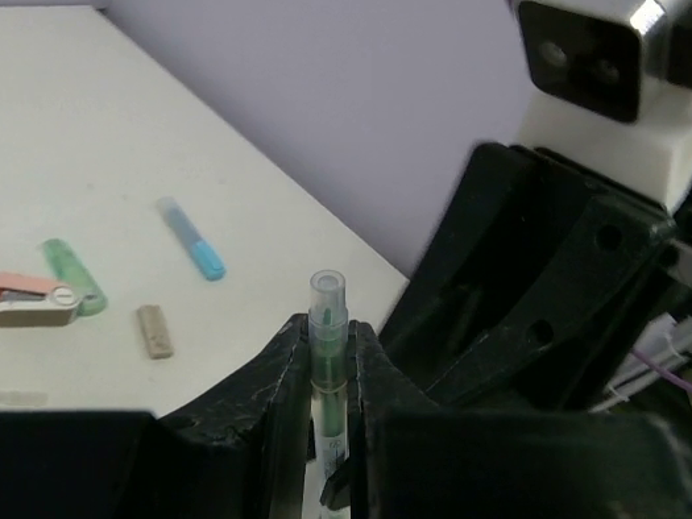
Question: the depth at point (x=442, y=65)? (in cm)
Answer: 69.4

Question: how far behind point (x=82, y=241), depth-wise, is point (x=380, y=194)? (in cm)
Answer: 29.2

Question: distance from camera to point (x=494, y=348)? (in cm)
Answer: 15.4

Question: So how far away from us is point (x=86, y=252) in this picture? (in cm)
Answer: 50.7

Question: Please report the distance between the lens and point (x=132, y=32). (in cm)
Answer: 84.5

Question: What's the distance from my viewpoint to point (x=57, y=252)? (in cm)
Answer: 47.7

Question: Distance of point (x=380, y=194) relative to point (x=86, y=252)? (in cm)
Answer: 43.7

Question: Say how far point (x=132, y=32) is from point (x=57, y=252). (in cm)
Answer: 52.2

